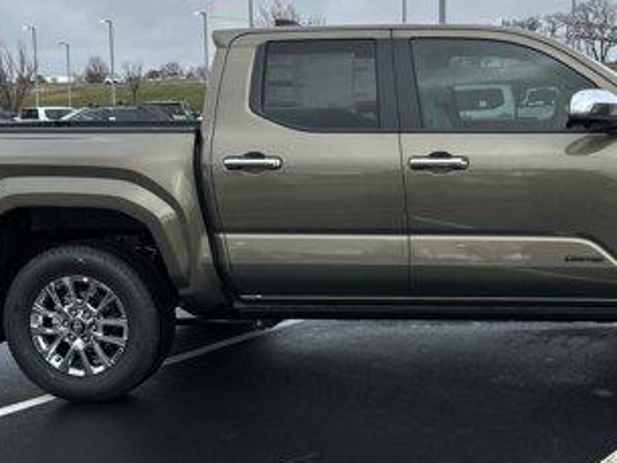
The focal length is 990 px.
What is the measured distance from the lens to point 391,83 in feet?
16.2

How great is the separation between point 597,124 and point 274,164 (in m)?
1.59

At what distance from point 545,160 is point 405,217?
0.73 m

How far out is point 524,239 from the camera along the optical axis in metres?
4.70

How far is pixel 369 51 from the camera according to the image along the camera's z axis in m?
5.01

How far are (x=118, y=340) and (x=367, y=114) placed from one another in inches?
69.6

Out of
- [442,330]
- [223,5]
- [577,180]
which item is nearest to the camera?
[577,180]

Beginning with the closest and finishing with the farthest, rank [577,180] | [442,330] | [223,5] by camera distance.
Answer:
[577,180] < [442,330] < [223,5]

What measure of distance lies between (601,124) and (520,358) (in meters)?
1.88

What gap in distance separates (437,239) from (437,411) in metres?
0.90

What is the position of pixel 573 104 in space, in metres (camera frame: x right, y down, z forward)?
(1.21, -0.59, 4.42)

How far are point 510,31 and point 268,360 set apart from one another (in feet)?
8.38

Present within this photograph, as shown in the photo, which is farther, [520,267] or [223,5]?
[223,5]

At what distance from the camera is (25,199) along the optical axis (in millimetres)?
5254

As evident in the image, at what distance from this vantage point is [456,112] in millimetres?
4828

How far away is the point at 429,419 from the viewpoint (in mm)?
4897

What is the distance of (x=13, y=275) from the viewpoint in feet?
18.6

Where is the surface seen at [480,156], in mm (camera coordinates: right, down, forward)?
(826, -361, 4698)

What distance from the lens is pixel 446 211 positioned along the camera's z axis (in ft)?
15.7

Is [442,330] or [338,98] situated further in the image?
[442,330]

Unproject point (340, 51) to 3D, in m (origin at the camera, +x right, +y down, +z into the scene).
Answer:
(0.17, -0.92, 5.06)

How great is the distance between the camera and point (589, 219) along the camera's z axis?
462cm
